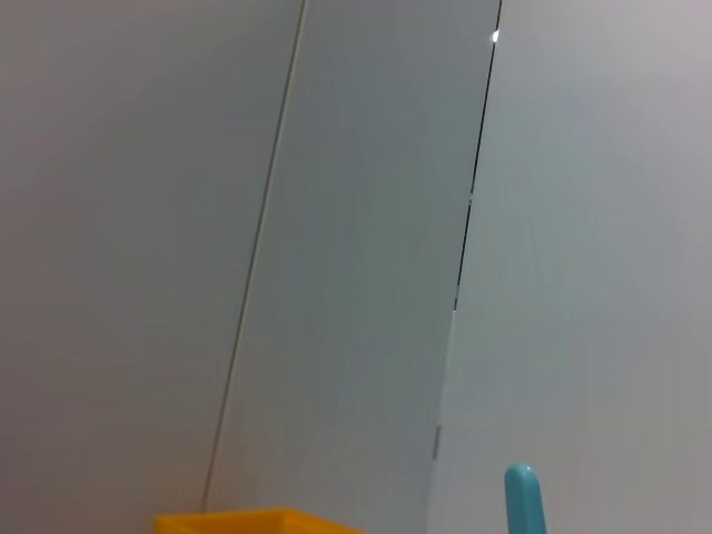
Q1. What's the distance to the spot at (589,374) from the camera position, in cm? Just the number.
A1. 78.3

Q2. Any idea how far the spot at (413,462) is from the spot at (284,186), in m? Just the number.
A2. 0.392

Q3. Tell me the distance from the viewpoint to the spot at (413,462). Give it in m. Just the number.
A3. 0.811

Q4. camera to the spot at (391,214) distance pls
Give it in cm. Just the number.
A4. 75.3

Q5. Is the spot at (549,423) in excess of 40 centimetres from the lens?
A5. Yes.

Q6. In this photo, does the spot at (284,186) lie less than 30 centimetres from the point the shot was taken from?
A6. No.

